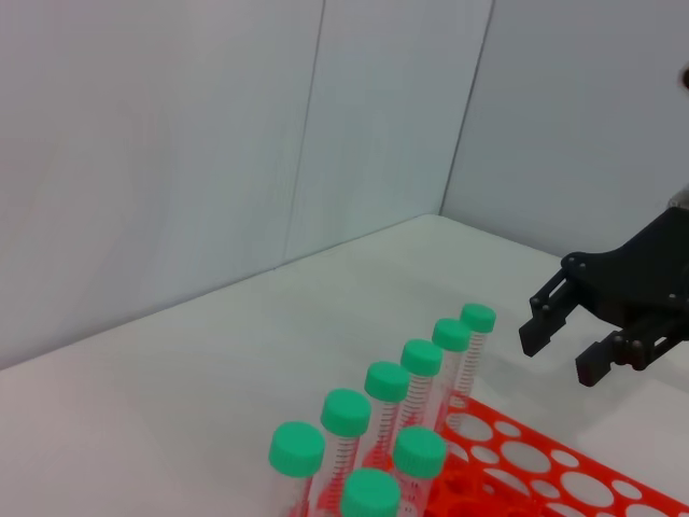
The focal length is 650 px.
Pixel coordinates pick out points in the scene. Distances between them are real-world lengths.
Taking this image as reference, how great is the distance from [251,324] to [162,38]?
24.1 centimetres

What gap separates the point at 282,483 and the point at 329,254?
51.5cm

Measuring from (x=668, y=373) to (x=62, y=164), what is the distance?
57.5 centimetres

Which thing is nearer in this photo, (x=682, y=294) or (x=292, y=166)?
(x=682, y=294)

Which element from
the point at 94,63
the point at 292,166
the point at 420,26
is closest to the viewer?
the point at 94,63

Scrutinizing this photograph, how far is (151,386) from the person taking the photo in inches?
18.15

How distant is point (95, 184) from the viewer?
468 mm

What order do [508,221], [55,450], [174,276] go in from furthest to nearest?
[508,221], [174,276], [55,450]

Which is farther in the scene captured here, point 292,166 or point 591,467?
point 292,166

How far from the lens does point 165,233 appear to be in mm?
544

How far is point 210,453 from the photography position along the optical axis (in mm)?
409

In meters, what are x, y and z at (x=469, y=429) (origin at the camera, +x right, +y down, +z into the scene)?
(0.085, 0.107, 0.420)

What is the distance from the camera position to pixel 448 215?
3.382 ft

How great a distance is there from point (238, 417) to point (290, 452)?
210mm

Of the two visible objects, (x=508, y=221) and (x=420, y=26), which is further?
(x=508, y=221)

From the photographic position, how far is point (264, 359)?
0.52 meters

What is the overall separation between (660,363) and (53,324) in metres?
0.57

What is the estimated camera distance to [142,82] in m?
0.47

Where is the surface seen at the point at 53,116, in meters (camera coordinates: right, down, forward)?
(-0.181, -0.092, 0.423)

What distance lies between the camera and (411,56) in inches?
30.62

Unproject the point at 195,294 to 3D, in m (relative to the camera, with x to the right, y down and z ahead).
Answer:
(-0.130, 0.031, 0.603)

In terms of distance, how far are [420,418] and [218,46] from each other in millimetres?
329

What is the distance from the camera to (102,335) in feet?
1.67
